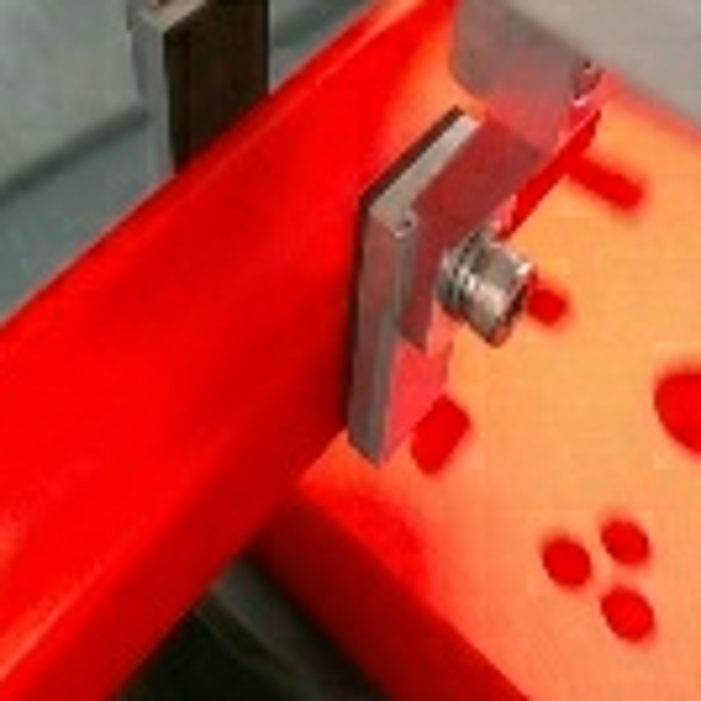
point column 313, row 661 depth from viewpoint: 0.280 meters.
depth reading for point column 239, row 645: 0.209 meters.
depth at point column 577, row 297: 0.319 meters.
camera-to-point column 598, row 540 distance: 0.256 meters.
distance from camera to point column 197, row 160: 0.142 meters.
